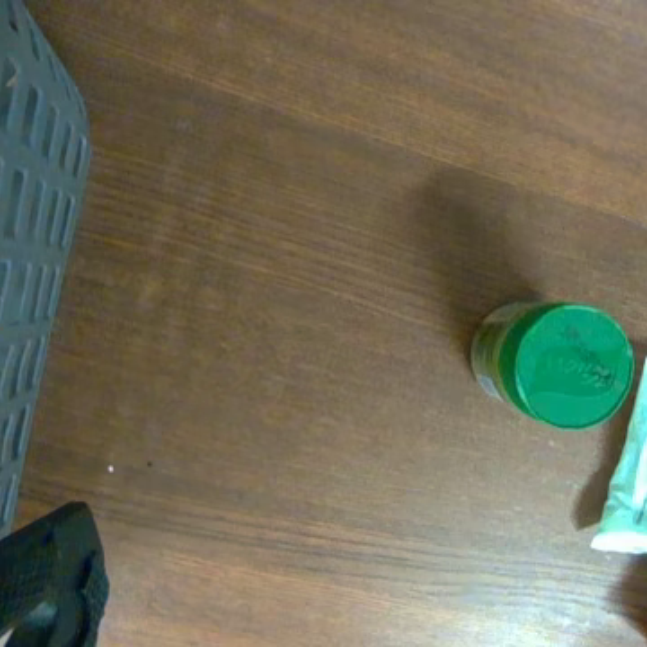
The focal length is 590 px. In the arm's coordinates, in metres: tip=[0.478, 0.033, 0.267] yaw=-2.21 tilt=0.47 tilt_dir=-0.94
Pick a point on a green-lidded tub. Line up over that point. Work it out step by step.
Green-lidded tub: pixel (554, 360)
Where the gripper would land: (324, 375)
Gap right in the picture ≈ 0.113 m
Gap up in the picture ≈ 0.016 m
Picture right, in the arm's axes = (cos(yaw), sin(yaw)) = (cos(-2.21), sin(-2.21)) = (-0.597, -0.803)
Picture up, in the arm's axes = (-sin(yaw), cos(yaw)) = (0.803, -0.597)
Move = gap right × picture right + gap up × picture up = 0.113 × (-0.597, -0.803) + 0.016 × (0.803, -0.597) = (-0.055, -0.100) m
New position = tip + move = (0.478, 0.033) + (-0.055, -0.100) = (0.423, -0.067) m
Distance to move = √((-0.055)² + (-0.100)²) = 0.114 m
Lined up before moving (within 0.02 m)? 0.114 ≥ 0.02, so no
